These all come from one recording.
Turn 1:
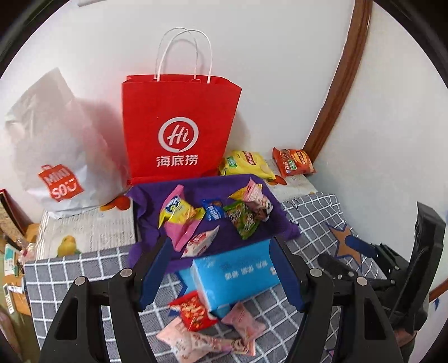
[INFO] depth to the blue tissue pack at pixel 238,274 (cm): 25
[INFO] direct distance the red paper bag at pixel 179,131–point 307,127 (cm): 54
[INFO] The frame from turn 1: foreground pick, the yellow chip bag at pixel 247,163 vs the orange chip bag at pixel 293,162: yellow chip bag
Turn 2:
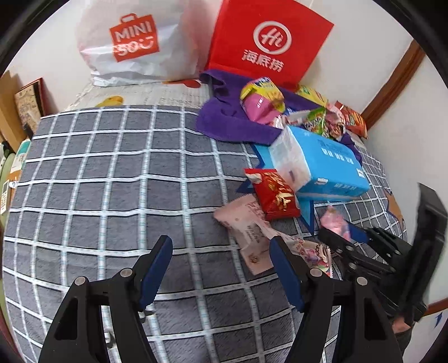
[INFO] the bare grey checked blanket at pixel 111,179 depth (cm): 16
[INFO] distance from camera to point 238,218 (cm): 16
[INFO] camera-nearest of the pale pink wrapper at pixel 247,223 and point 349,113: pale pink wrapper at pixel 247,223
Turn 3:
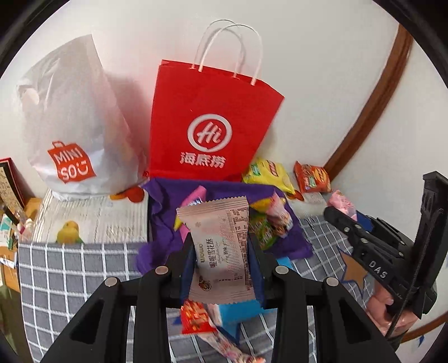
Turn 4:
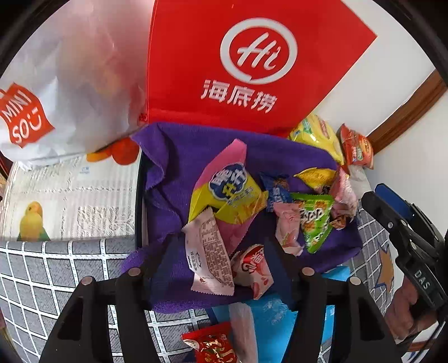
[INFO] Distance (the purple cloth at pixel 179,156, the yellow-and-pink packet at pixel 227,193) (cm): 11
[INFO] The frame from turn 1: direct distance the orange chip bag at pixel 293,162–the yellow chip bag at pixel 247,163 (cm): 21
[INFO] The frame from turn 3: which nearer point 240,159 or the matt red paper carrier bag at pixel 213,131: matt red paper carrier bag at pixel 213,131
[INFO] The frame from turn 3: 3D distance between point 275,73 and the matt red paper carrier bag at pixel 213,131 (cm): 23
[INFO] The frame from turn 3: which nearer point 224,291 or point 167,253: point 224,291
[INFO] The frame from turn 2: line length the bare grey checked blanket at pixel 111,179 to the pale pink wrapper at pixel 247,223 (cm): 15
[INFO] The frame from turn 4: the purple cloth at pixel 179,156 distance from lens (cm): 22
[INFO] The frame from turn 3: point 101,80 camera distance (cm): 18
